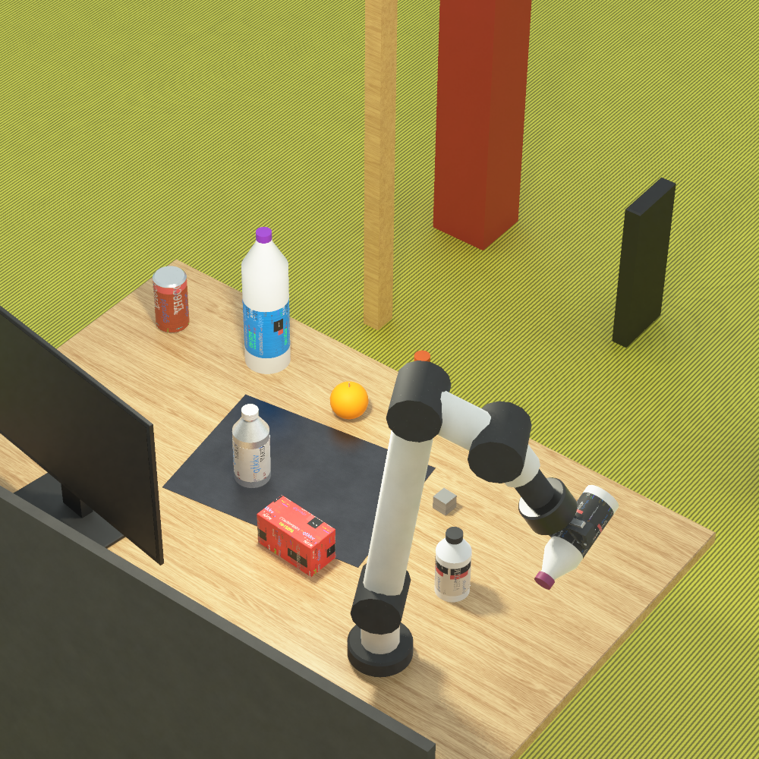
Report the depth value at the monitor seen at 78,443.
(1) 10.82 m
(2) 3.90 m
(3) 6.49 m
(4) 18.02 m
(2) 3.90 m
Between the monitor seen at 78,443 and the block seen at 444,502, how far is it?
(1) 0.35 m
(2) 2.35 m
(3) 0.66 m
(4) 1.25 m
(3) 0.66 m
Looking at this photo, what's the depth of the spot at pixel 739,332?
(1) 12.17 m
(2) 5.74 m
(2) 5.74 m
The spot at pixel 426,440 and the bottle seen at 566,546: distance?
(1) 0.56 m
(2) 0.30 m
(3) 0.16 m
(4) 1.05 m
(2) 0.30 m
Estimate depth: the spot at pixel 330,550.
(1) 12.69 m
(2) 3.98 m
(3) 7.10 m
(2) 3.98 m
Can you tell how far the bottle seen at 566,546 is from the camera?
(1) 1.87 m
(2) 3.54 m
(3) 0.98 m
(2) 3.54 m
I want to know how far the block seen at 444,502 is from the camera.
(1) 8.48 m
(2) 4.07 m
(2) 4.07 m
